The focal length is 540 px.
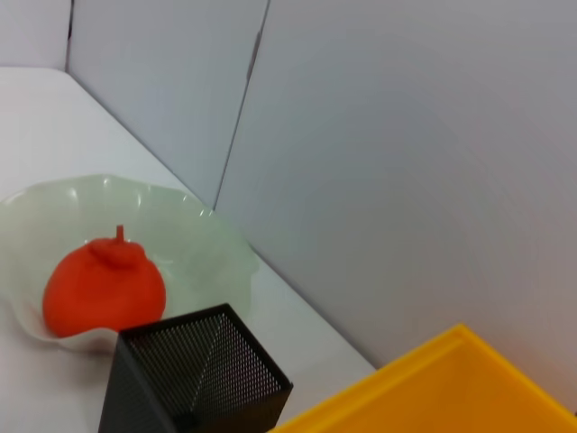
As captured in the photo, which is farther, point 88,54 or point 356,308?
point 88,54

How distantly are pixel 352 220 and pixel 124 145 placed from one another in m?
0.362

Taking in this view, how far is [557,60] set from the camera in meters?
0.344

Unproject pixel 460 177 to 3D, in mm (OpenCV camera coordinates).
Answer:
(121, -30, 402)

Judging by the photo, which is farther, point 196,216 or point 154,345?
point 196,216

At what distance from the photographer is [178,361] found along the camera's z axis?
1.114ft

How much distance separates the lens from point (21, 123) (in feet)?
2.203

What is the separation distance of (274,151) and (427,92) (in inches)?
6.97

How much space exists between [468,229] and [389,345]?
0.135 metres

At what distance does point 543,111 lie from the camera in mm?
354

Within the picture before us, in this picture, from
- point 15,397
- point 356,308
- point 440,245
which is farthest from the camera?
point 356,308

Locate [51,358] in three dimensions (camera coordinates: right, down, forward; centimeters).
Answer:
(-17.6, 10.2, 39.9)

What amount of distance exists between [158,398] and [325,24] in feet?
1.098

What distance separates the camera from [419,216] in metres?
0.433

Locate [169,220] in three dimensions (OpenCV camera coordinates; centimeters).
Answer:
(-12.1, 0.3, 53.0)

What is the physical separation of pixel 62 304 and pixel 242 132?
0.258 m

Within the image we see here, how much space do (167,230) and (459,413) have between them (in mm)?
304

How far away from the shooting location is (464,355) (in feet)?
1.234

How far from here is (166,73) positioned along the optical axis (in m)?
0.653

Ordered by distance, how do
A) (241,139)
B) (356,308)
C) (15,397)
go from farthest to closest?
(241,139), (356,308), (15,397)

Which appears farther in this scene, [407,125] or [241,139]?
[241,139]

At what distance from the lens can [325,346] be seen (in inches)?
19.58

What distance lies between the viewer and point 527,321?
1.264ft
